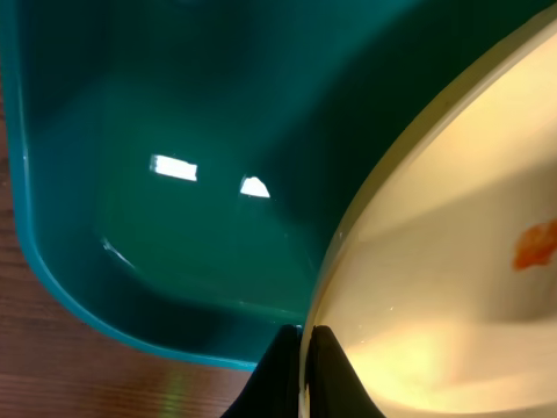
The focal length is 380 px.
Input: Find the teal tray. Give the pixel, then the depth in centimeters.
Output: (164, 244), 12.0 cm
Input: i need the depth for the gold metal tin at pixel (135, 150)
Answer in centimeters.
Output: not in view
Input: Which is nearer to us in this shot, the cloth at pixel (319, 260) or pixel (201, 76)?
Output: not in frame
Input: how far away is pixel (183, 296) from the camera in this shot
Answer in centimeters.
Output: 13.1 cm
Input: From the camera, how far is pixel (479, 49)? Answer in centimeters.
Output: 8.7 cm
